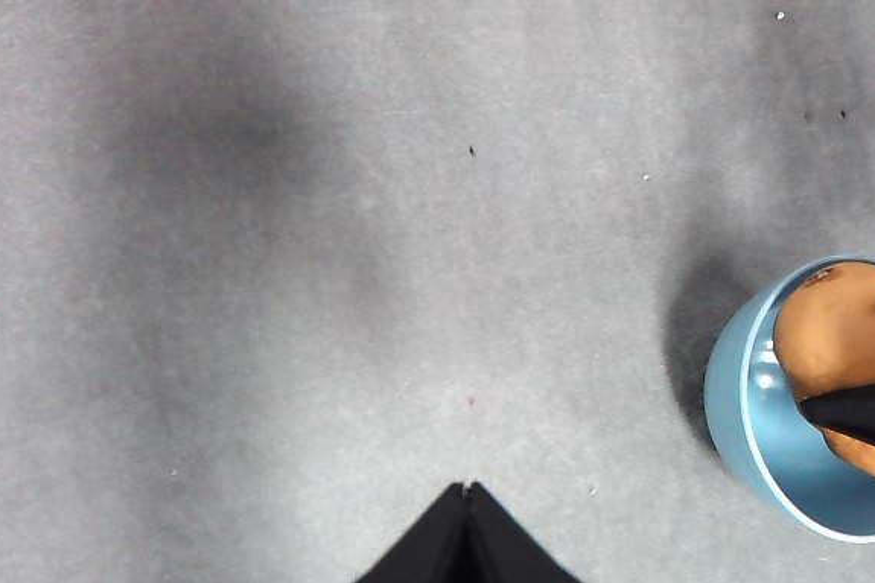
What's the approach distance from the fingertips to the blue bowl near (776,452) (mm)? 193 millimeters
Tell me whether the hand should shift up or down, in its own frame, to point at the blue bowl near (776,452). down
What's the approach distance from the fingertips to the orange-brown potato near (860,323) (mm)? 137 millimeters
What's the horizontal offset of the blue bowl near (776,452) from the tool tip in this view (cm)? 14.9 centimeters right
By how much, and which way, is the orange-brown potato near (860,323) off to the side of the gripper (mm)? 143 millimeters right
